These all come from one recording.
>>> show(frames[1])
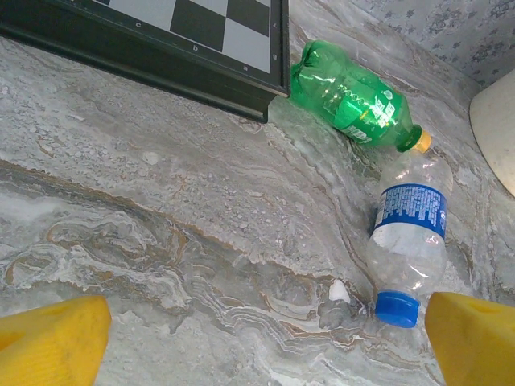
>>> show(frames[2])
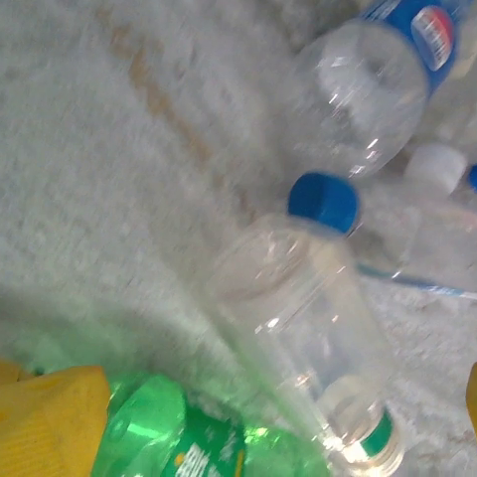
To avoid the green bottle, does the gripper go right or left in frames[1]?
Left
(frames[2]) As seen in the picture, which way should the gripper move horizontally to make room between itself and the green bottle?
Right
